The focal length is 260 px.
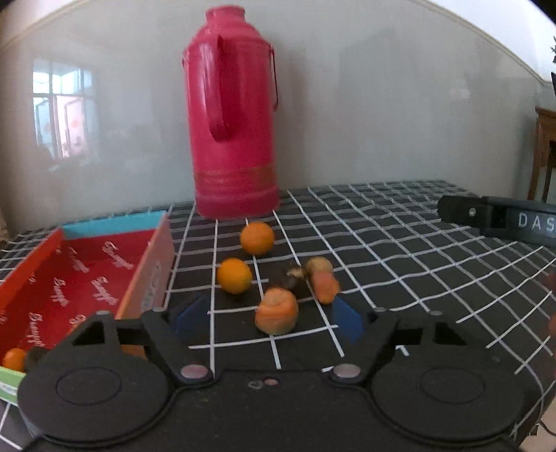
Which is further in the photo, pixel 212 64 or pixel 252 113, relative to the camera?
pixel 252 113

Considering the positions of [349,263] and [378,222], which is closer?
[349,263]

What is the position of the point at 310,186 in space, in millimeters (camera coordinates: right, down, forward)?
(83, -108, 558)

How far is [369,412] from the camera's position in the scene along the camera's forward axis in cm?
4.4

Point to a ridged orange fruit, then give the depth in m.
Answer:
[277,310], 0.186 m

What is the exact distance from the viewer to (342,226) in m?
0.364

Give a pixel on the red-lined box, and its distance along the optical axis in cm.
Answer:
(70, 278), 25.4 cm

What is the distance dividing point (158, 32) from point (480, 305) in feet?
2.217

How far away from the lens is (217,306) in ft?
0.737

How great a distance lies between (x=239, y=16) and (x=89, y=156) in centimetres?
41.1

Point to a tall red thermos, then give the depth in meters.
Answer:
(232, 138), 0.355 meters

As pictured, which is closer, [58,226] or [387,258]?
[387,258]

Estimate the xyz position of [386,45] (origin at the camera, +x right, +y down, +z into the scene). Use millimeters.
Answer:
(275, -454, 450)

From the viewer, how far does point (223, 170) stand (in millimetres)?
376

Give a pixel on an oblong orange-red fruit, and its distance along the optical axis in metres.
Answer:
(323, 283), 0.218 metres

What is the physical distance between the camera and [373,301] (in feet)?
0.712

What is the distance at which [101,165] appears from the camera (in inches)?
17.91

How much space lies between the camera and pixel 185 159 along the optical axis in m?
0.489

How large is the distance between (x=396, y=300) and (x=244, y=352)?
0.467 feet

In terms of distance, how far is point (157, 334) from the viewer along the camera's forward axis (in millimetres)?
77

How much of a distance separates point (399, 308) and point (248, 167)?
0.287 metres
